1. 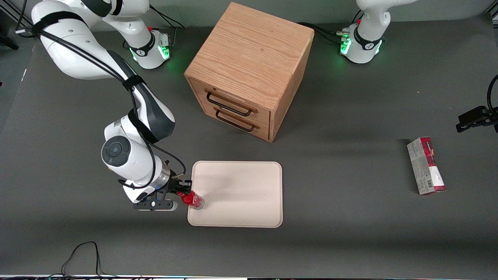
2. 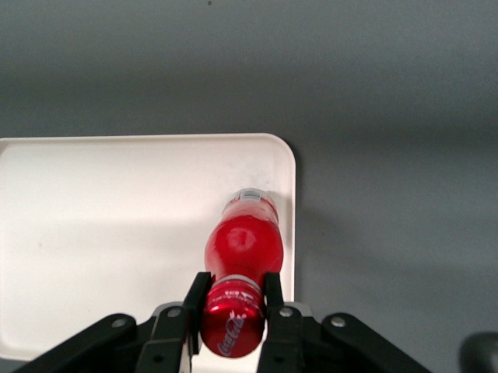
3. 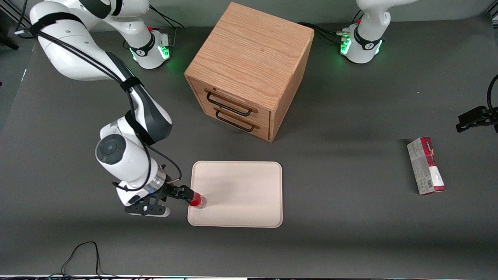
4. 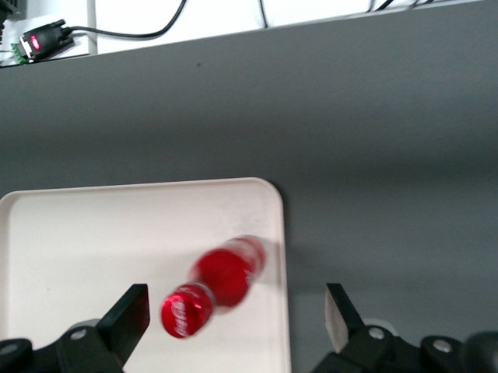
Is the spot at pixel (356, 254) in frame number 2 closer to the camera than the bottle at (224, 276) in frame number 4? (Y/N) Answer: N
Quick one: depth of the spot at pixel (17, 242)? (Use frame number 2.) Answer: ~345 mm
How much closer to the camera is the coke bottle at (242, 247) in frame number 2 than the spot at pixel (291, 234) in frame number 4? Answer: 185 mm
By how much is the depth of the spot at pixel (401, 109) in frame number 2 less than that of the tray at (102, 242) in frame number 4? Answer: 72 mm
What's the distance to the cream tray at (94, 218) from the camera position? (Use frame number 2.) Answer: ~332 mm
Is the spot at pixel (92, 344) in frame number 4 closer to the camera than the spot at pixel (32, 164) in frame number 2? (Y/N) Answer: Y
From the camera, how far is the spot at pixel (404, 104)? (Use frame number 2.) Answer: ~291 mm
